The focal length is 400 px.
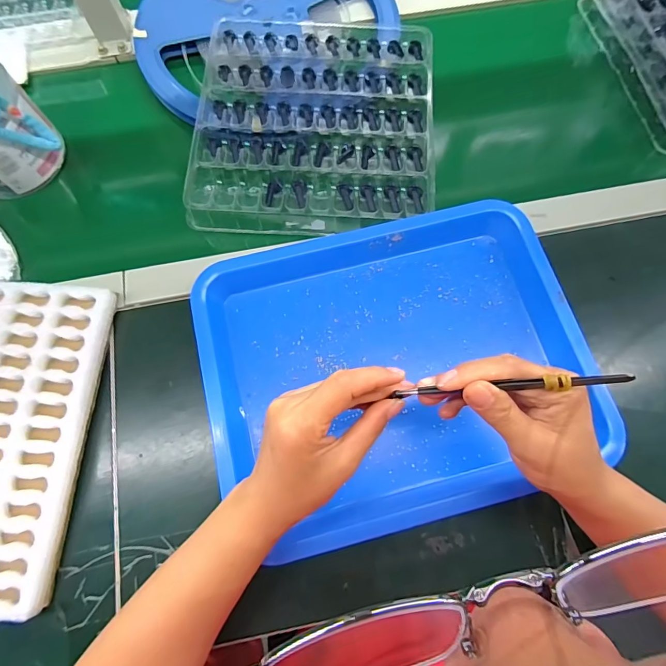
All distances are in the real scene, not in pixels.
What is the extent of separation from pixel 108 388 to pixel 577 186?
811 millimetres

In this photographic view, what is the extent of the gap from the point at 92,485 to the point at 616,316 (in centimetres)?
51.6

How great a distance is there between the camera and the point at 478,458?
35.0cm

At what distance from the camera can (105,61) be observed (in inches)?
19.81

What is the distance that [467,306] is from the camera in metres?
0.393

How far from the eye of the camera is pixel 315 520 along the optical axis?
0.327 metres

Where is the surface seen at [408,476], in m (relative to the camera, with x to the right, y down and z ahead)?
(0.065, 0.124, 0.346)

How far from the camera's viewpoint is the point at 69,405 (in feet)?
1.150

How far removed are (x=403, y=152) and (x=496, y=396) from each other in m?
0.297

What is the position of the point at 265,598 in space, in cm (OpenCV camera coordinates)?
(-5.5, 21.5, 32.4)

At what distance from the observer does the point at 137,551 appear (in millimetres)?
335

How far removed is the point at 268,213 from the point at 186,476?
0.857 ft

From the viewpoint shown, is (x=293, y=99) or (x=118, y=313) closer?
(x=118, y=313)

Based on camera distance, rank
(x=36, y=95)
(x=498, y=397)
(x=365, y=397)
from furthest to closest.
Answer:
(x=36, y=95) > (x=365, y=397) > (x=498, y=397)

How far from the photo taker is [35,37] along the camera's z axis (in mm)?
485

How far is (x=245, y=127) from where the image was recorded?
0.432m

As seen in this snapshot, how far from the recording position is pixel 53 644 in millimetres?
315

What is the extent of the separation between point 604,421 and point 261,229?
362mm

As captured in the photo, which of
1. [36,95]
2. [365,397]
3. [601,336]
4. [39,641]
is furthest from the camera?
[36,95]

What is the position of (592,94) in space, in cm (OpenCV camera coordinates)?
(36.3, -33.3, 55.9)

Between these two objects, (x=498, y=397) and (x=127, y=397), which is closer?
(x=498, y=397)

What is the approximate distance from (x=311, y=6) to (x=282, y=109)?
17.9 cm

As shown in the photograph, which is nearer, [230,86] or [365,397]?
[365,397]
